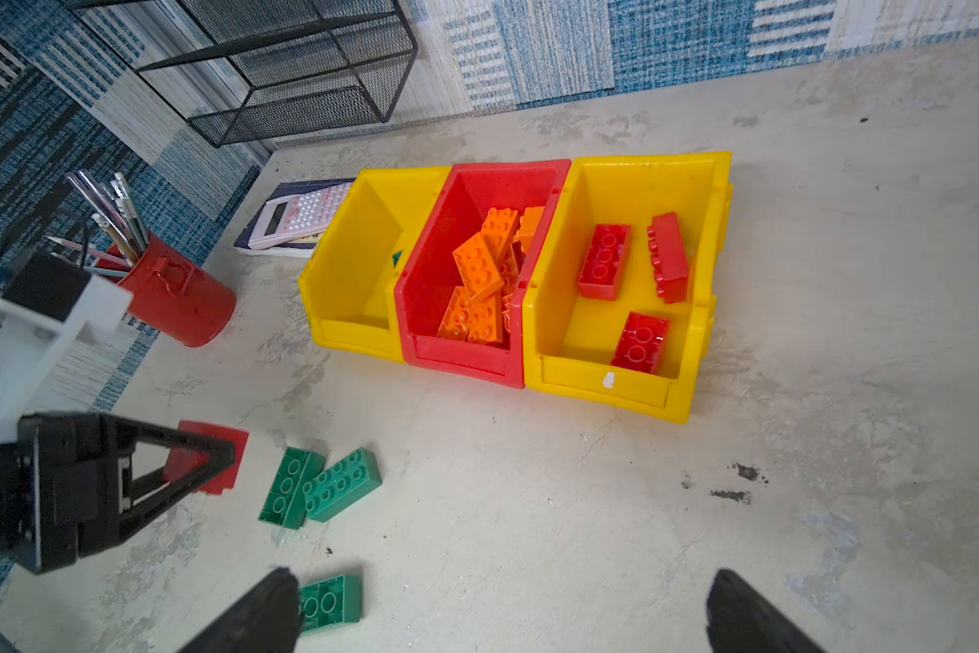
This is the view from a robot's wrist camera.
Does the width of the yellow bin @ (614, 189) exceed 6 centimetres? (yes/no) yes
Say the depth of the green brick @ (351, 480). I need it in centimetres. Looks like 36.0 centimetres.
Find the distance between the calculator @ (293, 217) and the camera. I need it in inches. That's 22.1 inches.
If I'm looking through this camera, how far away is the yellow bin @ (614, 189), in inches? I'd estimate 13.7 inches.
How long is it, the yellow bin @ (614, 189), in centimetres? Somewhere around 18.0 centimetres.
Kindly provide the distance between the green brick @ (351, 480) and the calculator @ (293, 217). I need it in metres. 0.375 metres
